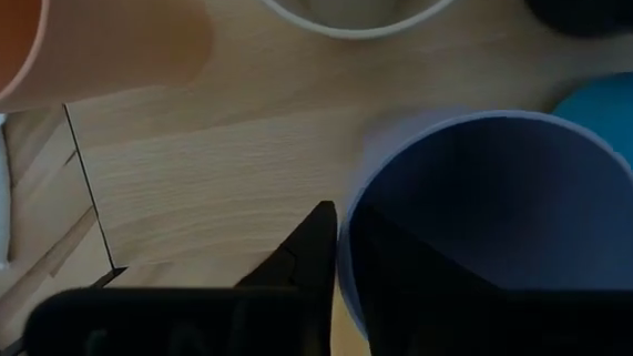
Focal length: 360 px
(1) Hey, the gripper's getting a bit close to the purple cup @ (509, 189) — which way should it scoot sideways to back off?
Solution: Left
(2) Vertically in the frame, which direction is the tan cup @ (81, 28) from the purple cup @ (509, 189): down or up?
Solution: Up
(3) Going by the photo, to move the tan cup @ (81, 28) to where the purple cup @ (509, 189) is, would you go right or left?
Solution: Right
